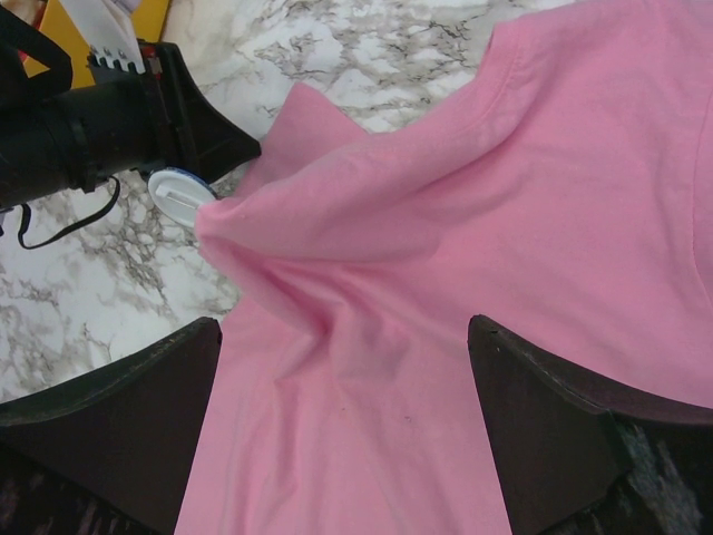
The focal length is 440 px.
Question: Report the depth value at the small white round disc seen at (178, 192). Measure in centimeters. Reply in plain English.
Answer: The estimated depth of the small white round disc seen at (178, 192) from the camera is 22.9 cm.

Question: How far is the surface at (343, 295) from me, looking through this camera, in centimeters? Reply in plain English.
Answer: Relative to the camera, the surface at (343, 295) sits at a depth of 29.9 cm.

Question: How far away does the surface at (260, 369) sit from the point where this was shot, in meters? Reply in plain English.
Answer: The camera sees the surface at (260, 369) at a depth of 0.365 m.

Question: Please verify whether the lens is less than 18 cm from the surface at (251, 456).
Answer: no

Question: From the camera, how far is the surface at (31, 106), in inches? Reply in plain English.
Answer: From the lens, the surface at (31, 106) is about 9.5 in away.

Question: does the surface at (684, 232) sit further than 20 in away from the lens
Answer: no

